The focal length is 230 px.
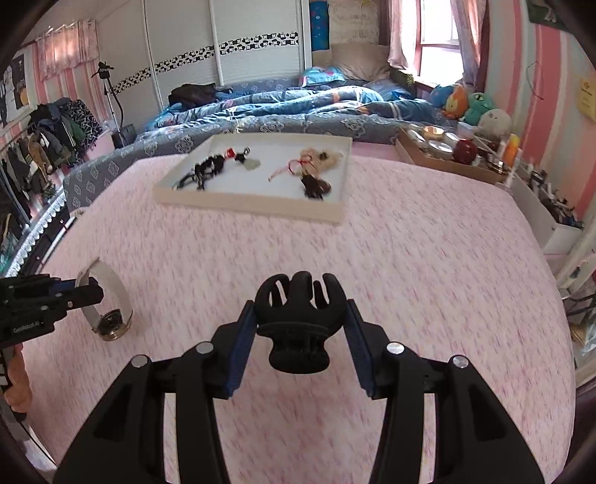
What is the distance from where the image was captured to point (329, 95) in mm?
1139

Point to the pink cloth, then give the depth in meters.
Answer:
(410,279), 0.239 meters

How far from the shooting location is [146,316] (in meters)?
0.216

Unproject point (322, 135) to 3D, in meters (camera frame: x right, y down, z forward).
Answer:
(0.048, -0.229, 0.441)

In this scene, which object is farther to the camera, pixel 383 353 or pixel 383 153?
pixel 383 153

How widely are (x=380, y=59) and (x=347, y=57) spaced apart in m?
0.340

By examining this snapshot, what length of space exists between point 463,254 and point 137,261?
1.512 feet

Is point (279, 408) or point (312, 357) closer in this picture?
point (312, 357)

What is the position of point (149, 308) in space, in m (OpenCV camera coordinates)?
(-0.177, 0.075, 0.223)

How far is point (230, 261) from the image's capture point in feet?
0.883

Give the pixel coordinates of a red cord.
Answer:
[301, 161]

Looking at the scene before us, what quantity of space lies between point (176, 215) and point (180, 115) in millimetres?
1648

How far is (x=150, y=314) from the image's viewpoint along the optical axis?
0.716 ft

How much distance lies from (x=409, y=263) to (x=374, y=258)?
0.045 m

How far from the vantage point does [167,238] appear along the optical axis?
0.302 metres

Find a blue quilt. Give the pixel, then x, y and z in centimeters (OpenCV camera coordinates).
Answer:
[298, 108], at (-0.2, -78.4, 115.4)

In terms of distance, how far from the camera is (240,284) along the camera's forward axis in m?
0.247

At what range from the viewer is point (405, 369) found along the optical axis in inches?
2.44

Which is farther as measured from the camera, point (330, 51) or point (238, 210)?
point (330, 51)

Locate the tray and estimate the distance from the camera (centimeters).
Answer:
(253, 209), 31.7 centimeters

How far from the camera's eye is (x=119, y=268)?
0.265 meters
